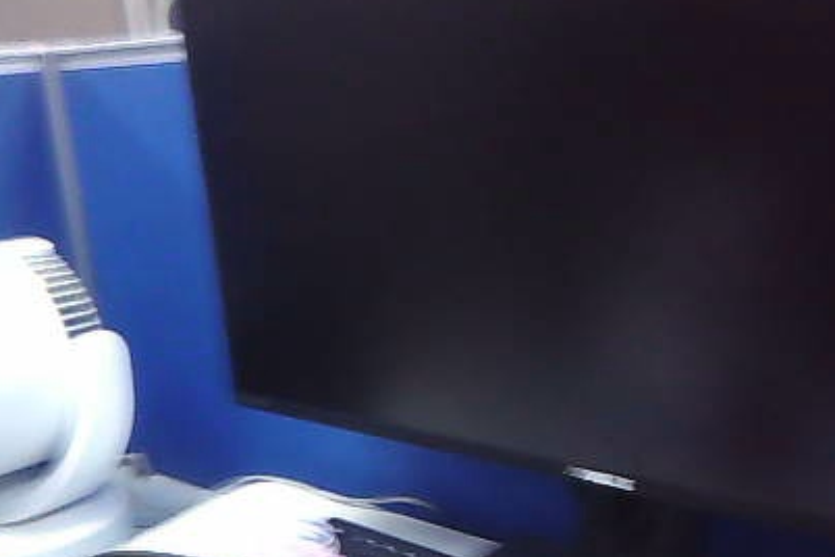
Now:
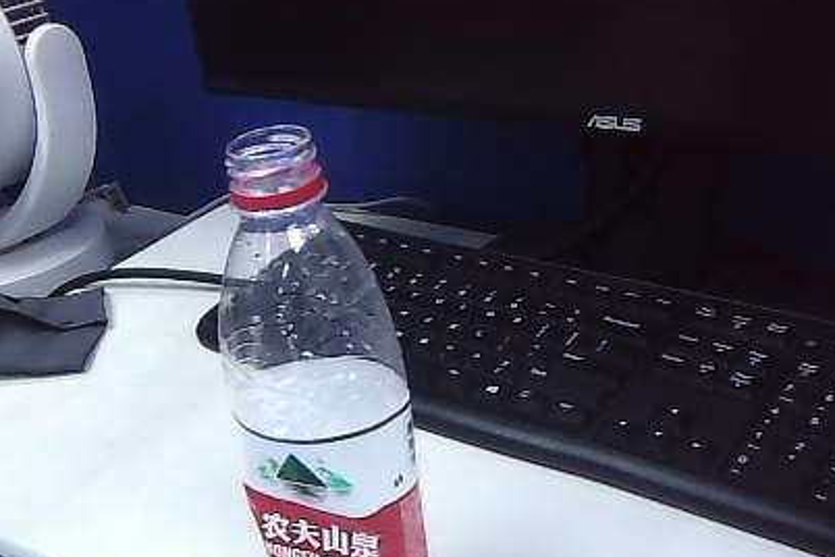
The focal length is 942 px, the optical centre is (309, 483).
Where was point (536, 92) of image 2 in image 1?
[536, 444]
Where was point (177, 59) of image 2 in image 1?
[211, 359]
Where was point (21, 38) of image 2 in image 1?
[74, 341]
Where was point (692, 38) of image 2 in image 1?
[676, 420]
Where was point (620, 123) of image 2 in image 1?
[614, 481]
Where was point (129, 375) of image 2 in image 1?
out of view
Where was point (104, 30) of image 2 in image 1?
[148, 327]
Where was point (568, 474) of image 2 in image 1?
out of view
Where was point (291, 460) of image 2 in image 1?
out of view
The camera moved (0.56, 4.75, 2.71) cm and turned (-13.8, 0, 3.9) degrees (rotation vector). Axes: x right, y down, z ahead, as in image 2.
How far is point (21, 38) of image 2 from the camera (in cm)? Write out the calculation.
Match in image 1: (74, 341)
Lens distortion: small
Without the rotation = (74, 341) rotated by (13.8, 0, -3.9) degrees = (40, 114)
Parallax in y = 114 − 38 = 76 px
Pixels from centre = 114 − 483 = -369 px
Depth = (focal length × move down − pixels from centre × move ahead) ÷ parallax = (942 × 4.75 − (-369) × 2.71) ÷ 76 = (4474.5 − (-999.99)) ÷ 76 = 5474.49 ÷ 76 = 72.0 cm
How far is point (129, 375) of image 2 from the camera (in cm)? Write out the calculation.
Match in image 1: out of view, so can't triangulate
Depth ≈ 64.5 cm
